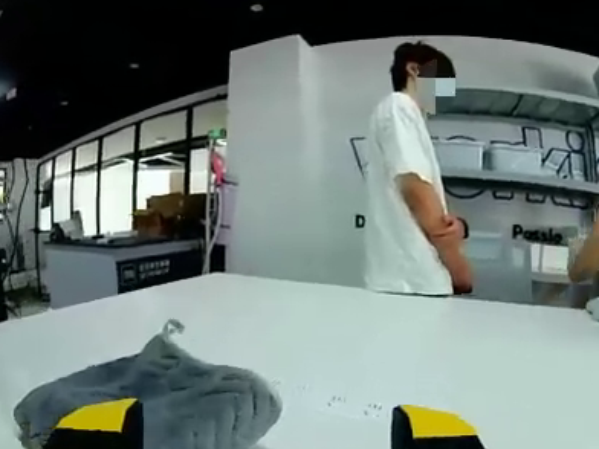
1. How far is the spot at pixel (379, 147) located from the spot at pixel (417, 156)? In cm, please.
Looks like 12.0 cm.
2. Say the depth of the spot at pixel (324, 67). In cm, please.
Looks like 264.1 cm.
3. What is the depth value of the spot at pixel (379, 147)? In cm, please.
87.2 cm or so.
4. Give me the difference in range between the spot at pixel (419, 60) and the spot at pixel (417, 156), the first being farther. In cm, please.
14.3 cm, approximately.
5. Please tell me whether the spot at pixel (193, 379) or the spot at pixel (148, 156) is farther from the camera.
Looks like the spot at pixel (148, 156).
